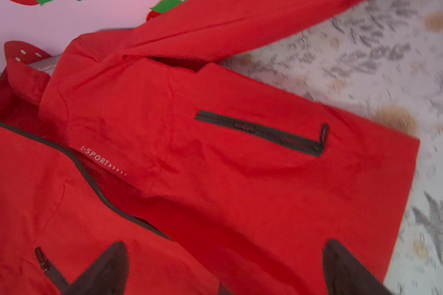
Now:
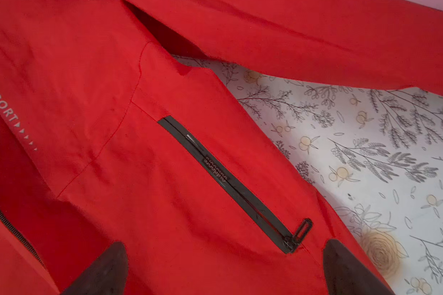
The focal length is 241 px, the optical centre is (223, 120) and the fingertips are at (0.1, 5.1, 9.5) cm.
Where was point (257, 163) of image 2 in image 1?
[272, 108]
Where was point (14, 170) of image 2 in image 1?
[117, 189]
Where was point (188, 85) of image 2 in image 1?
[205, 83]
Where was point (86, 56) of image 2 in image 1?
[136, 103]
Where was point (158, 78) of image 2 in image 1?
[185, 90]
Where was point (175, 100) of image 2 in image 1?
[200, 98]
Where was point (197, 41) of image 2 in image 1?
[199, 54]
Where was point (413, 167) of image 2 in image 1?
[389, 52]
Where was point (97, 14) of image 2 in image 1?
[134, 73]
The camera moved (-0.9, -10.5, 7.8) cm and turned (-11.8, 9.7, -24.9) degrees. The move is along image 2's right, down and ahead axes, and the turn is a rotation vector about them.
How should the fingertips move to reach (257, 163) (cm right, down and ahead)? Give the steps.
In image 1: (272, 108)
Lens distortion: small
Without the rotation = (272, 108) rotated by (11.8, -9.7, 24.9) degrees = (243, 73)
Parallax in y = 73 - 163 = -90 px
Pixels from centre = 73 - 120 = -47 px
Depth = (focal length * move down - pixels from centre * move ahead) / parallax = (241 * (-10.5) - (-47) * 7.8) / (-90) = (-2530.5 - (-366.6)) / (-90) = -2163.9 / (-90) = 24.0 cm
Right of the camera ~ 3.4 cm
Down from the camera ~ 3.9 cm
Offset = (right, down, depth) - fingertips = (3.4, 3.9, 24.0) - (0.1, 5.1, 9.5) = (3.3, -1.2, 14.5) cm
Between the fingers? no
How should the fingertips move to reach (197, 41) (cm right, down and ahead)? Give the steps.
In image 1: (199, 54)
Lens distortion: small
Without the rotation = (199, 54) rotated by (11.8, -9.7, 24.9) degrees = (199, -18)
Parallax in y = -18 - 41 = -59 px
Pixels from centre = -18 - 120 = -138 px
Depth = (focal length * move down - pixels from centre * move ahead) / parallax = (241 * (-10.5) - (-138) * 7.8) / (-59) = (-2530.5 - (-1076.4)) / (-59) = -1454.1 / (-59) = 24.6 cm
Right of the camera ~ -2.6 cm
Down from the camera ~ -7.6 cm
Offset = (right, down, depth) - fingertips = (-2.6, -7.6, 24.6) - (0.1, 5.1, 9.5) = (-2.7, -12.7, 15.1) cm
Between the fingers? no
